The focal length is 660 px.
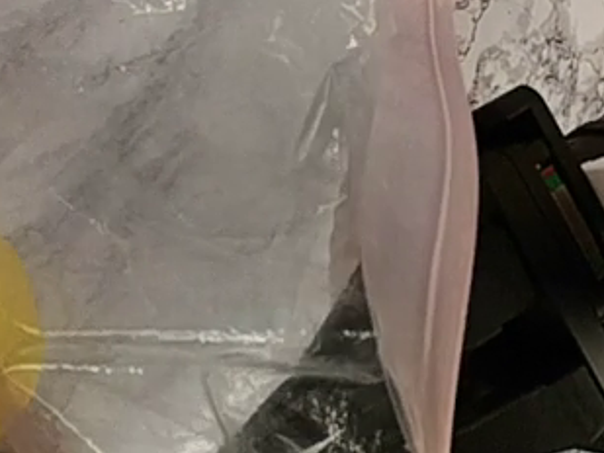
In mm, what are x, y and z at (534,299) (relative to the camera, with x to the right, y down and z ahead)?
(50, 16, 136)

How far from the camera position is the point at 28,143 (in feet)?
0.687

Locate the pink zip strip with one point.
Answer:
(419, 266)

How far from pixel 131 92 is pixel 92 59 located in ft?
0.063

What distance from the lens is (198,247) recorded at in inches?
9.64

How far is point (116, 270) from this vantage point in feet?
0.737

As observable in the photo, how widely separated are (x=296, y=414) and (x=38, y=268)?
0.361 ft

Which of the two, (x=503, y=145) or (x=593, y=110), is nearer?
(x=503, y=145)

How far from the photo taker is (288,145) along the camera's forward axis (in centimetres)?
27.4

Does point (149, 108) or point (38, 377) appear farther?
point (149, 108)

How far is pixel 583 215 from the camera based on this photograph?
0.458 ft

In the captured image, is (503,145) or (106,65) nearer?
(503,145)

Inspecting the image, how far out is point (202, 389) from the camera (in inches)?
9.27

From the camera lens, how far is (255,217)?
260 mm

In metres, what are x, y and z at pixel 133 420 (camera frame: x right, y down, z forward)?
(-0.060, 0.068, 0.222)

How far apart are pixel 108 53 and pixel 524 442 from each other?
7.47 inches

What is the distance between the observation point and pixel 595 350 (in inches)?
5.32

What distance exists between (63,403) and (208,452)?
0.056m
